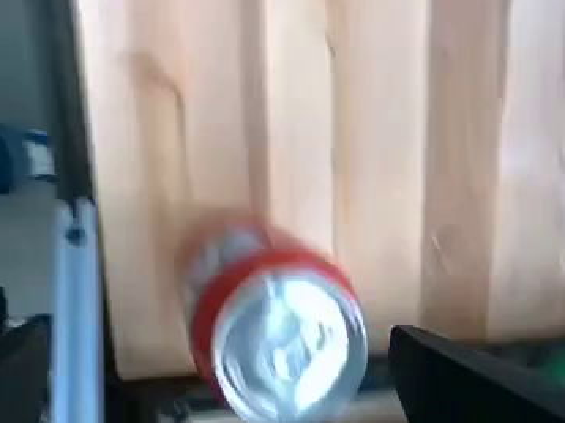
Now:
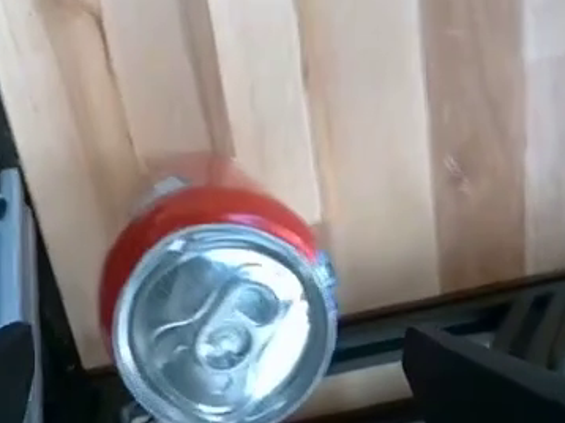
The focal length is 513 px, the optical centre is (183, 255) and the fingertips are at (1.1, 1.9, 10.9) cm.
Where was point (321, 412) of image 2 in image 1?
out of view
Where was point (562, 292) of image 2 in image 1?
[514, 354]
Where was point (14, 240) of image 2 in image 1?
[92, 265]
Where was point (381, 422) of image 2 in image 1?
out of view
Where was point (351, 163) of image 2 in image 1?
[360, 230]
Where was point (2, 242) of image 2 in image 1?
[81, 265]
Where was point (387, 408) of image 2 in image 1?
out of view
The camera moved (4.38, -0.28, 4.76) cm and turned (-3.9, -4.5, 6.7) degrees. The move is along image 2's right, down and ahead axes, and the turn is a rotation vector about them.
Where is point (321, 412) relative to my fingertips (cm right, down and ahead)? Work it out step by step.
Match in image 1: out of view, so can't triangulate
Depth ≈ 26.8 cm
Right of the camera = (x - centre x) * depth / focal length = (321 - 183) * 26.8 / 513 = 7.2 cm
Down from the camera = (y - centre y) * depth / focal length = (412 - 255) * 26.8 / 513 = 8.2 cm
From the fingertips = (right, down, depth) - fingertips = (7.2, 8.2, 26.8) - (1.1, 1.9, 10.9) = (6.1, 6.3, 15.9) cm
Between the fingers? no
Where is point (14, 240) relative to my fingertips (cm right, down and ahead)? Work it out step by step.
Match in image 1: (92, 265)
Lens distortion: small
Without the rotation = (92, 265) rotated by (3.9, 4.5, -6.7) degrees = (133, 238)
Shift in x = 133 - 14 = 119 px
Pixels from centre = 133 - 183 = -50 px
Depth = (focal length * move right - pixels from centre * move ahead) / shift = (513 * 4.38 - (-50) * 4.76) / 119 = (2246.94 - (-238)) / 119 = 2484.94 / 119 = 20.9 cm
Right of the camera = (x - centre x) * depth / focal length = (14 - 183) * 20.9 / 513 = -6.9 cm
Down from the camera = (y - centre y) * depth / focal length = (240 - 255) * 20.9 / 513 = -0.6 cm
From the fingertips = (right, down, depth) - fingertips = (-6.9, -0.6, 20.9) - (1.1, 1.9, 10.9) = (-8.0, -2.5, 10.0) cm
Between the fingers? no
